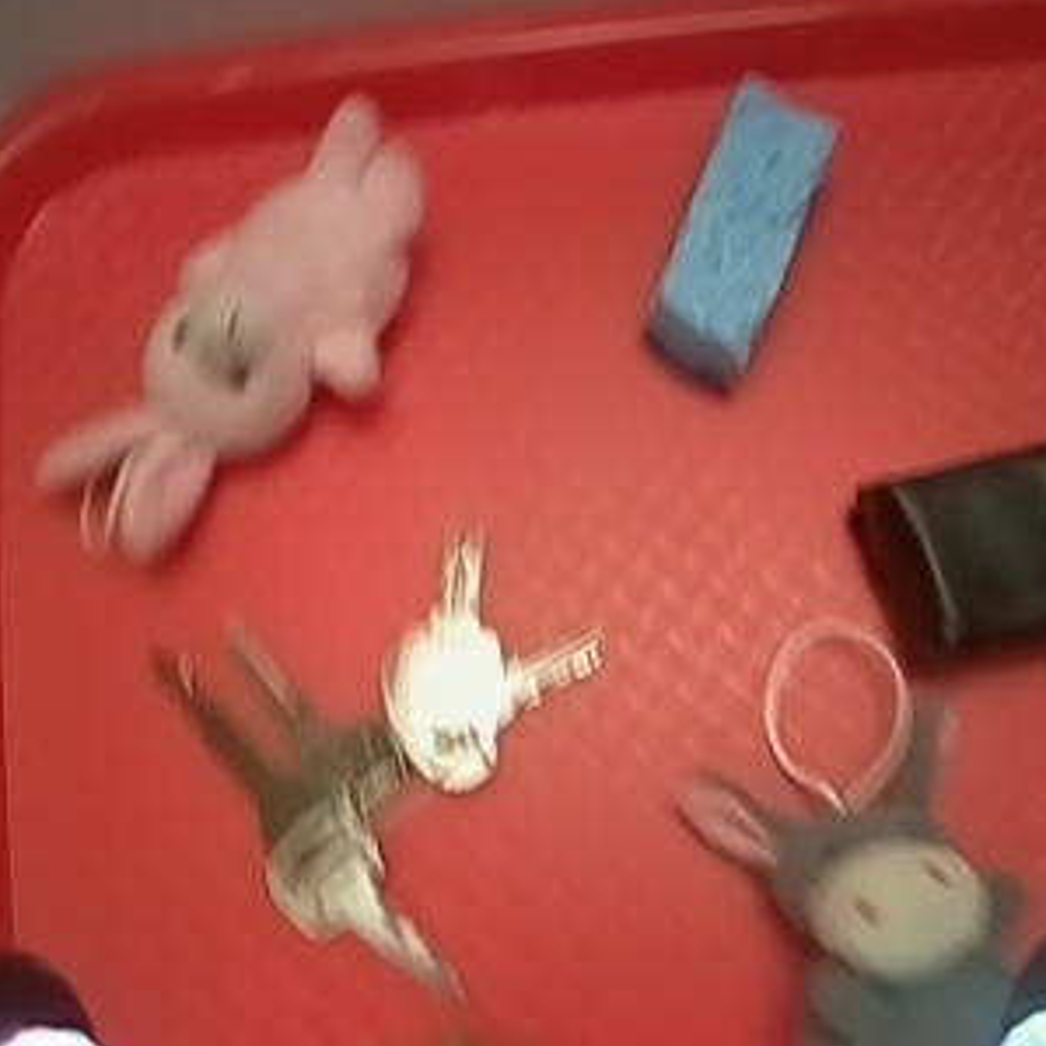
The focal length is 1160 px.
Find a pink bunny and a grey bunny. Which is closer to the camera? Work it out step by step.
Pink bunny: pixel (281, 309), depth ≈ 25.3 cm
Grey bunny: pixel (911, 981), depth ≈ 21.4 cm
Comparison: 21.4 < 25.3
Closer: grey bunny
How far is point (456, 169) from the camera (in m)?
0.29
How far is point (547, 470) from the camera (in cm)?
27.0
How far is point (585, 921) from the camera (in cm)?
24.9
